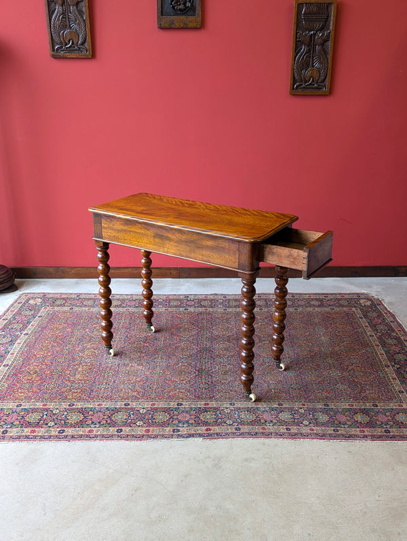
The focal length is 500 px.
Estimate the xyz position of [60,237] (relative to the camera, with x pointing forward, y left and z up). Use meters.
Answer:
(4.06, 1.15, 0.27)

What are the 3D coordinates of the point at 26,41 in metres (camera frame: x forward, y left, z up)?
(3.63, 1.28, 1.65)

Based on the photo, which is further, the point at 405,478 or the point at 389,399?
the point at 389,399

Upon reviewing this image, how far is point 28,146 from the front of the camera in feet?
12.6

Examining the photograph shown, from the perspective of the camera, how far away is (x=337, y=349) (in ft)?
9.88

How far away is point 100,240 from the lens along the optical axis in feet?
8.95

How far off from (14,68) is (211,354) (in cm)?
254

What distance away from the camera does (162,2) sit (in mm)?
3496

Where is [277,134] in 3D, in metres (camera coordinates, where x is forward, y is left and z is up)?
(3.80, -0.56, 1.02)

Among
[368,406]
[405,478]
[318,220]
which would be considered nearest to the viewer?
[405,478]

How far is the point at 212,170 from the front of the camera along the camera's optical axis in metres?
3.88

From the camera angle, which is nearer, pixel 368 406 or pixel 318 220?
pixel 368 406

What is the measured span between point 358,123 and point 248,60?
943 mm

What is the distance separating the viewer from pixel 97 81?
3.70 metres

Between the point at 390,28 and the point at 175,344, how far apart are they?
8.76ft

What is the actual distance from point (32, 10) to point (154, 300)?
2231 millimetres

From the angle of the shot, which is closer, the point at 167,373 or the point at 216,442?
the point at 216,442

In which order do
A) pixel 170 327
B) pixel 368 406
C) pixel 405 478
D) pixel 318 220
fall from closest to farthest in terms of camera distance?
pixel 405 478 → pixel 368 406 → pixel 170 327 → pixel 318 220

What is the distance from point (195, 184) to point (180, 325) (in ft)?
3.95

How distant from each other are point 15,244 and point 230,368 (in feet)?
7.30

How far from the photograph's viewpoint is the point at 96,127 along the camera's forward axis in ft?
12.5

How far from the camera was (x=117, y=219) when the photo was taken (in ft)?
8.53

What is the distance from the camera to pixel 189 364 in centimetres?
288
